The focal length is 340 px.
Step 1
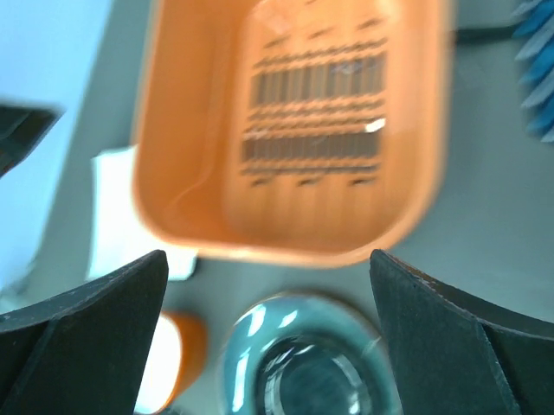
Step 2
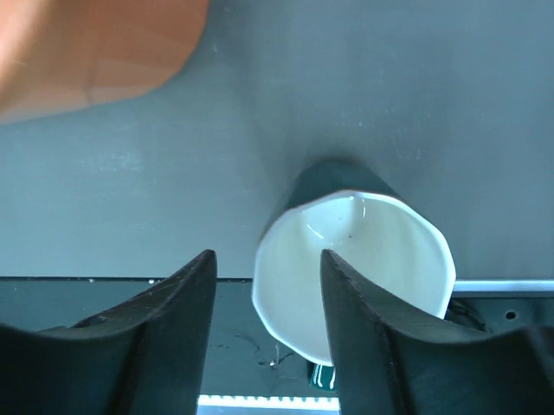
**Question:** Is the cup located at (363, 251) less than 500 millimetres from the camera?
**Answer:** yes

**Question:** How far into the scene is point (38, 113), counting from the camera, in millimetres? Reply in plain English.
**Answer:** About 241 millimetres.

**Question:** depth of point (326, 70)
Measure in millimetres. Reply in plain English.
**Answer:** That's 219 millimetres.

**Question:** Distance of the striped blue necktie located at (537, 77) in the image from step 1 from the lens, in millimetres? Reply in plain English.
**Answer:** The striped blue necktie located at (537, 77) in the image from step 1 sits about 336 millimetres away.

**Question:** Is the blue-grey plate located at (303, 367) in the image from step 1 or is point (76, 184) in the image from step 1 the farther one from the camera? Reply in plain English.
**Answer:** I think point (76, 184) in the image from step 1.

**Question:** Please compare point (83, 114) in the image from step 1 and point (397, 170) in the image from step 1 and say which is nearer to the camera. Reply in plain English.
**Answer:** Pretty sure it's point (397, 170) in the image from step 1.

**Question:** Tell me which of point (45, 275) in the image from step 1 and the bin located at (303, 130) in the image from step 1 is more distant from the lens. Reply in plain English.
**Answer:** That's point (45, 275) in the image from step 1.

